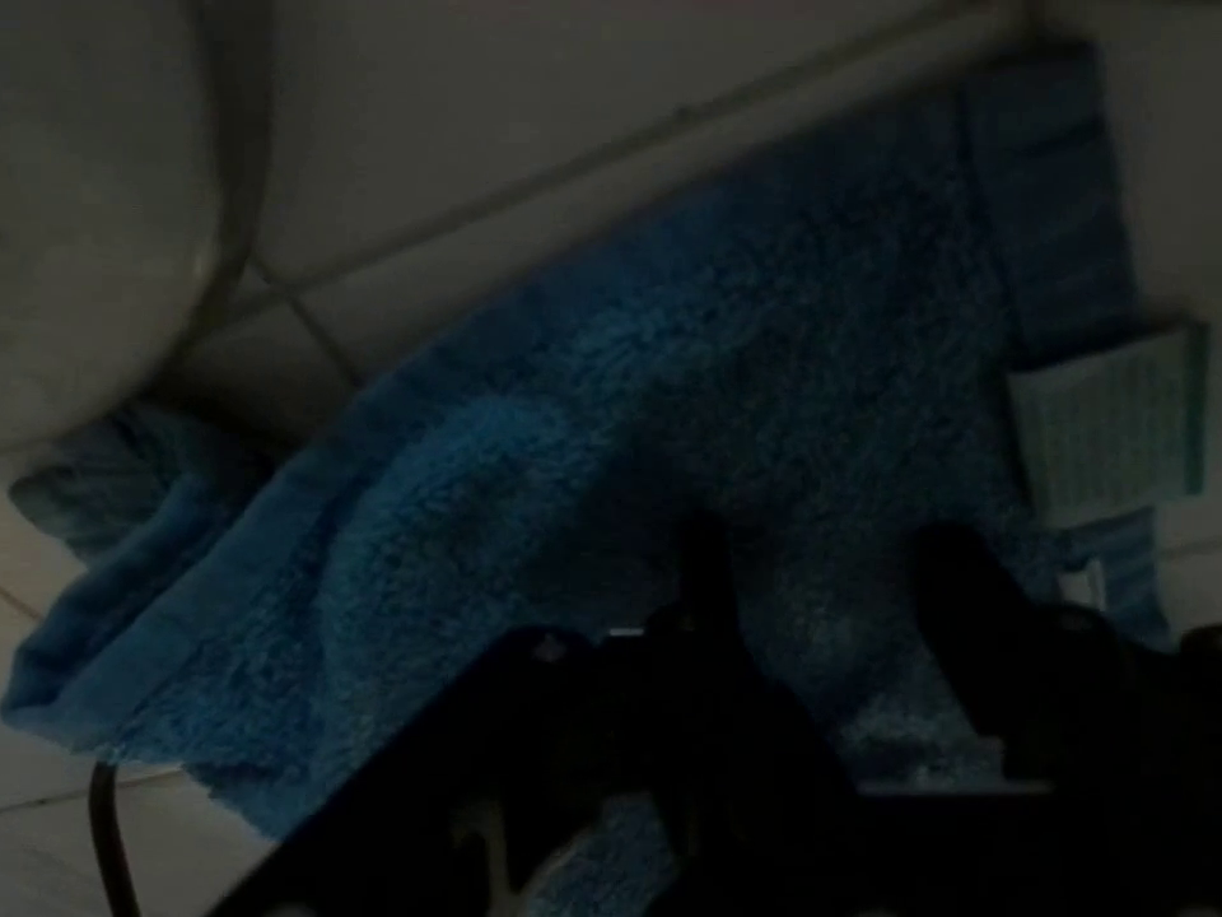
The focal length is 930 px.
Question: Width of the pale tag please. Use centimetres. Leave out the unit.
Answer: 2.7

